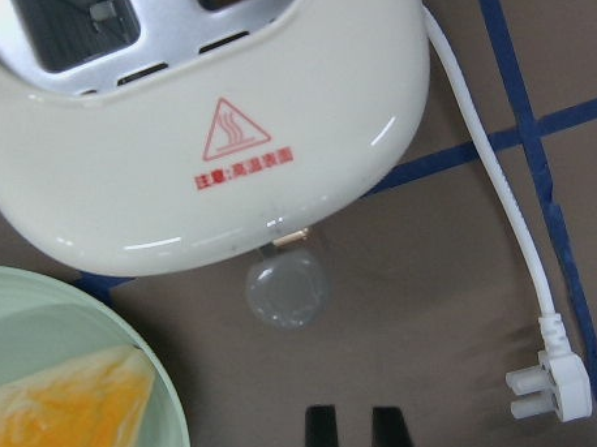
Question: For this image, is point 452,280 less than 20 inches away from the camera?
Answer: Yes.

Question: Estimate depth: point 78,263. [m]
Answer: 0.160 metres or so.

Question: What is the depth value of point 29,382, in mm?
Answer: About 287 millimetres from the camera.

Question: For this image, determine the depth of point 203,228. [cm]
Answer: Close to 15.4 centimetres.

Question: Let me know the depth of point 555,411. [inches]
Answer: The depth is 12.1 inches.

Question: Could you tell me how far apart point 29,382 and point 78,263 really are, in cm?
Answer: About 15.8 centimetres apart.

